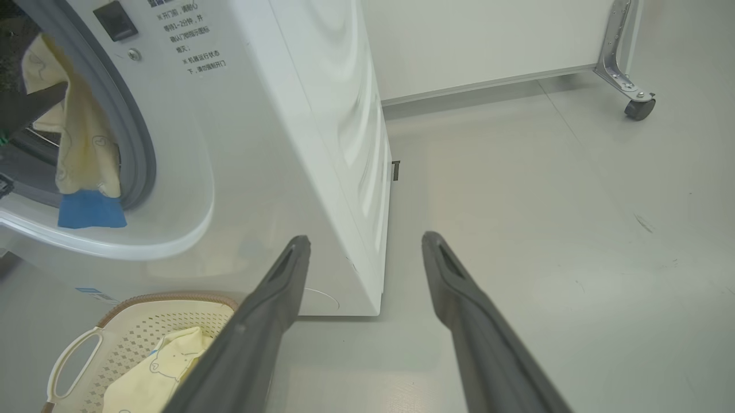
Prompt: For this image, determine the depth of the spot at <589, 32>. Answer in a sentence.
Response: From the lens, the spot at <589, 32> is about 26.9 inches away.

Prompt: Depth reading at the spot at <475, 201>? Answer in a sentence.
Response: From the viewpoint of this photo, the spot at <475, 201> is 24.4 inches away.

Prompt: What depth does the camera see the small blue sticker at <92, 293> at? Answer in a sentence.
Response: Measured from the camera, the small blue sticker at <92, 293> is 20.6 inches away.

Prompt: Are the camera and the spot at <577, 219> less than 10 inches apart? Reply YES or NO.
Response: NO

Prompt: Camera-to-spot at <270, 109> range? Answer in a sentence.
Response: The camera is separated from the spot at <270, 109> by 8.1 inches.

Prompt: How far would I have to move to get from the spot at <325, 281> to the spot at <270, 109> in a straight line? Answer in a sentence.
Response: The 3D distance between the spot at <325, 281> and the spot at <270, 109> comes to 10.0 inches.

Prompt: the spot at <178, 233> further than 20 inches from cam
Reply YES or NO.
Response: NO

